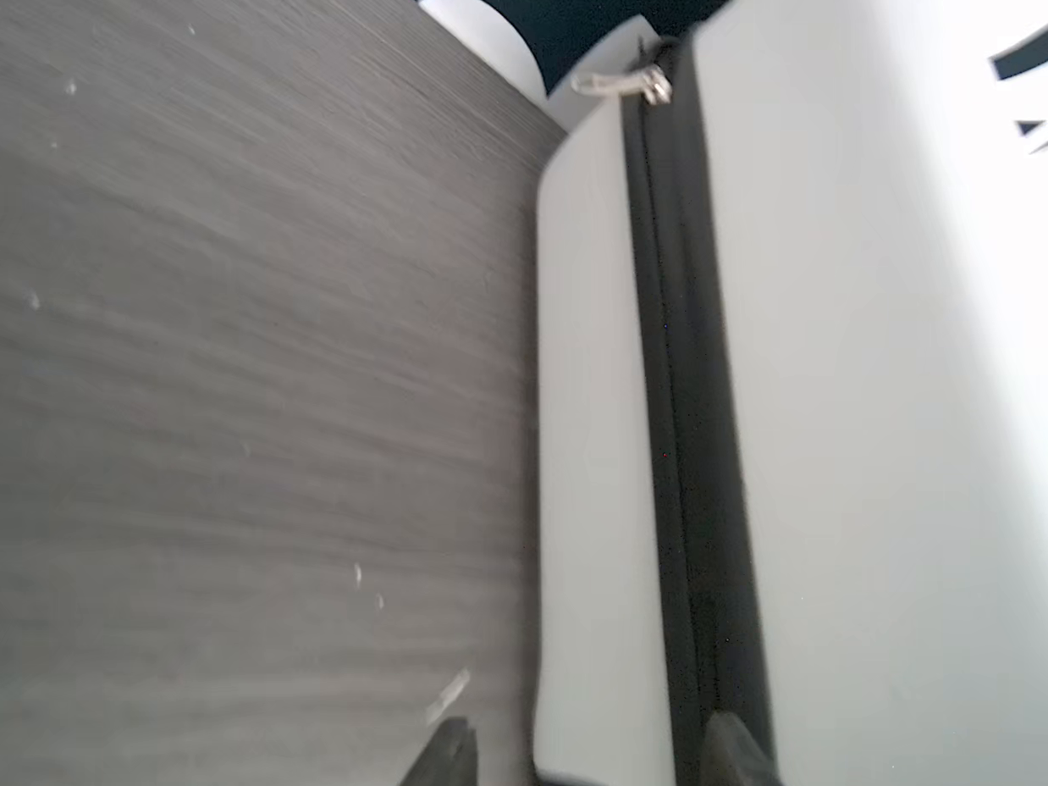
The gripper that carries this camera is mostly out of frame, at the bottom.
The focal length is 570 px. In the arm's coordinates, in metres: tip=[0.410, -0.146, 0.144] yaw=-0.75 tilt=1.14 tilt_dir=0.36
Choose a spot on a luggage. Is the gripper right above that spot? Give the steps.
Luggage: at (865, 546)
Where the gripper would land: (574, 759)
Offset right in the image ≈ 0.082 m
Offset up in the image ≈ 0.046 m
Image right, in the arm's axes = (cos(yaw), sin(yaw)) = (cos(-0.75), sin(-0.75)) = (0.732, -0.682)
Image up, in the arm's axes = (-sin(yaw), cos(yaw)) = (0.682, 0.732)
Move = offset right * image right + offset up * image up = 0.082 * (0.732, -0.682) + 0.046 * (0.682, 0.732) = (0.091, -0.022) m
New position = tip + move = (0.410, -0.146) + (0.091, -0.022) = (0.501, -0.168) m
Length of the move = sqrt(0.091^2 + (-0.022)^2) = 0.094 m
Lined up (within 0.02 m)? 0.094 >= 0.02, so no
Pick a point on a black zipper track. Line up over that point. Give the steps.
Black zipper track: at (702, 532)
Where the gripper would land: (574, 759)
Offset right in the image ≈ 0.078 m
Offset up in the image ≈ 0.060 m
Image right, in the arm's axes = (cos(yaw), sin(yaw)) = (cos(-0.75), sin(-0.75)) = (0.732, -0.682)
Image up, in the arm's axes = (-sin(yaw), cos(yaw)) = (0.682, 0.732)
Move = offset right * image right + offset up * image up = 0.078 * (0.732, -0.682) + 0.060 * (0.682, 0.732) = (0.098, -0.009) m
New position = tip + move = (0.410, -0.146) + (0.098, -0.009) = (0.508, -0.155) m
Length of the move = sqrt(0.098^2 + (-0.009)^2) = 0.098 m
Already lined up (within 0.02 m)? 0.098 >= 0.02, so no
